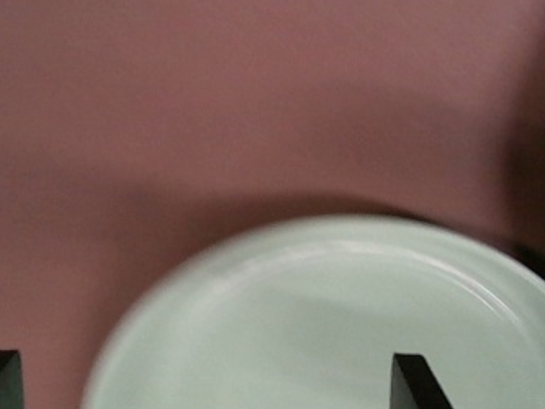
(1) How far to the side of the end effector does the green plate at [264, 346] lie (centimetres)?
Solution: right 1.7 cm
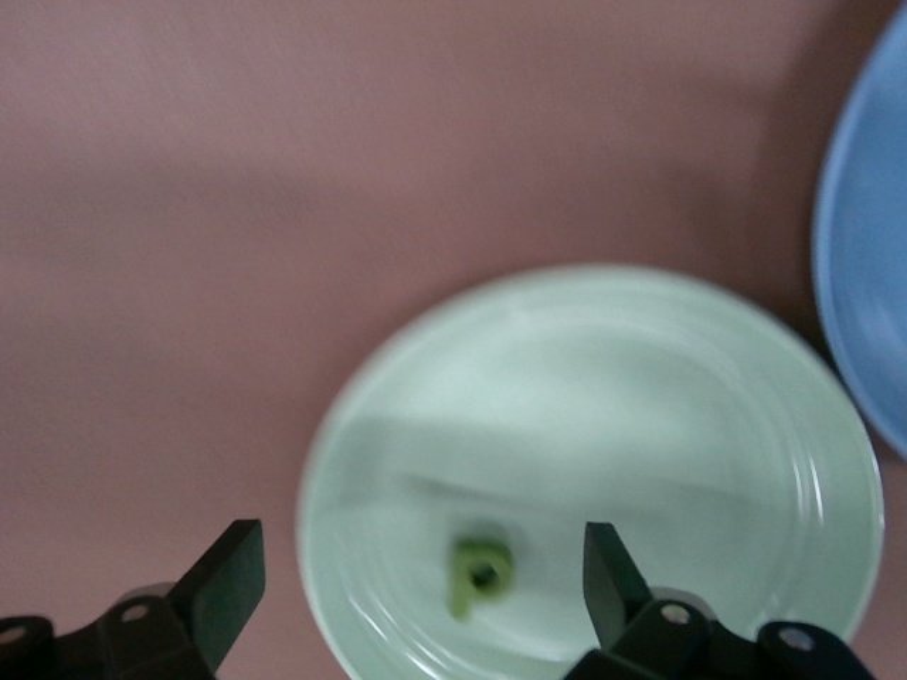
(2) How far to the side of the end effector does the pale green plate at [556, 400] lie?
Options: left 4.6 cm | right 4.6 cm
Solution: right 4.6 cm
